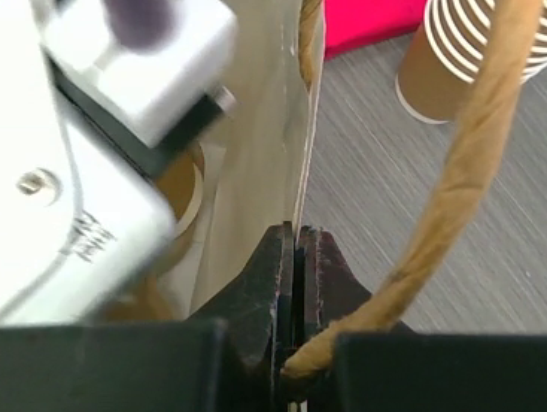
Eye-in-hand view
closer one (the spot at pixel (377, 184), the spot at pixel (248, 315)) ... the spot at pixel (248, 315)
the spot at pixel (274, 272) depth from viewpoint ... 11.2 centimeters
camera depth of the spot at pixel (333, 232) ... 42.0 centimeters
